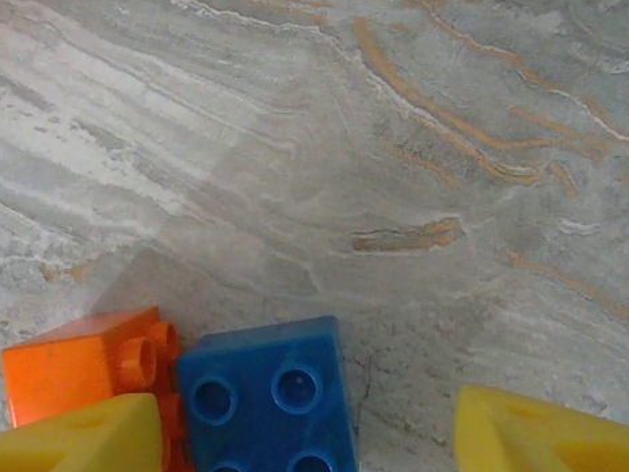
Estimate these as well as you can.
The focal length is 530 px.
- Estimate depth: the surface at (586, 12). (in mm)
- 114 millimeters
- Which is closer to the camera if you compare the surface at (71, 356) and the surface at (419, 292)?
- the surface at (71, 356)
- What's the distance from my viewpoint to the surface at (546, 457)? (in mm)
- 67 millimeters
- how far is it the surface at (419, 292) to the surface at (391, 437)
(in mm)
- 33 millimeters
- The surface at (391, 437) is how far from the camera? (in mm)
- 121 millimeters
- Need depth of the surface at (232, 323) from the camera. (in mm)
- 122 millimeters
- Find the depth of the surface at (304, 261). (in mm)
- 120 millimeters
